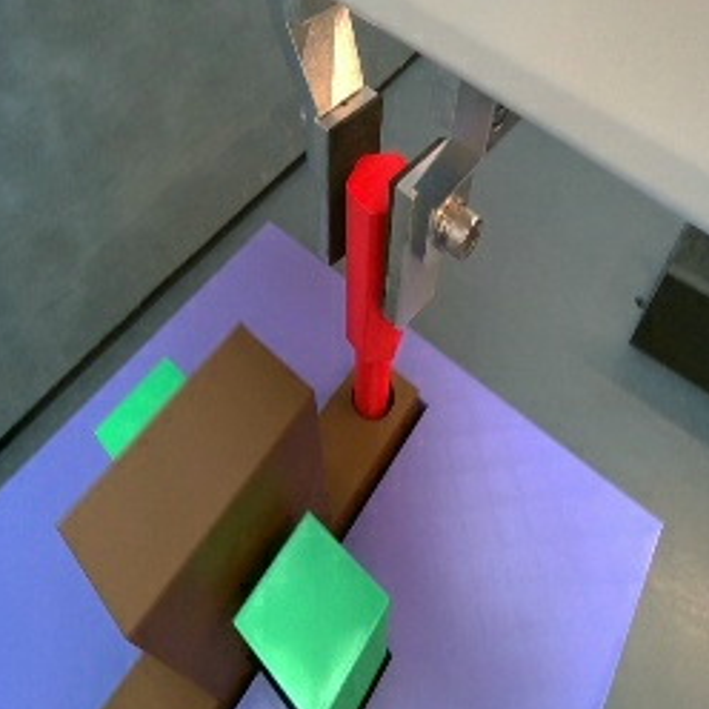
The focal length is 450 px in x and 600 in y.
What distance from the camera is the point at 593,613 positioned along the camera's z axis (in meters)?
0.17

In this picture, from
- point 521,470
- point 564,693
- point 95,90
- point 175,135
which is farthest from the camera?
point 175,135

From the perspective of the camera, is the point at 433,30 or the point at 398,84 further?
the point at 398,84

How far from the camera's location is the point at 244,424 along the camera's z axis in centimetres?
11.3

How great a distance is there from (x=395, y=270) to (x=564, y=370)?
0.654 ft

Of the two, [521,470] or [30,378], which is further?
[30,378]

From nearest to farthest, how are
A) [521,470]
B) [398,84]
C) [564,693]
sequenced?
[564,693] → [521,470] → [398,84]

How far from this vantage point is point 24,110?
27.5cm

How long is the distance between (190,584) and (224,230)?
0.936 ft

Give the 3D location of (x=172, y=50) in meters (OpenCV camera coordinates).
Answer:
(-0.134, -0.169, 0.326)

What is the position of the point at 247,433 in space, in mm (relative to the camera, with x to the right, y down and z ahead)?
(-27, 15, 112)

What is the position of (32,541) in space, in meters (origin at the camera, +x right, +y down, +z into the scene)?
(-0.136, 0.060, 0.185)

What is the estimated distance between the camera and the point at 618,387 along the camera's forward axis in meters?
0.27

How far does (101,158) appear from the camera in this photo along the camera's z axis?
0.30 m

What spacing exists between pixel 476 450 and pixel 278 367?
11.0cm

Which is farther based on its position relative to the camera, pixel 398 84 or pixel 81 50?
pixel 398 84

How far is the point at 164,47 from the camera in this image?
32.3 centimetres

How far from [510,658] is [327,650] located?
0.269ft

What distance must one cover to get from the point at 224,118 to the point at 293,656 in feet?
1.04

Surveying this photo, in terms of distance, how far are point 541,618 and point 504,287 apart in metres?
0.19

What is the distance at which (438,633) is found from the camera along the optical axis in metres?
0.16

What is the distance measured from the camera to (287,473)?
0.12 m

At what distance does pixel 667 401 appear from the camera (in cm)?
26.8
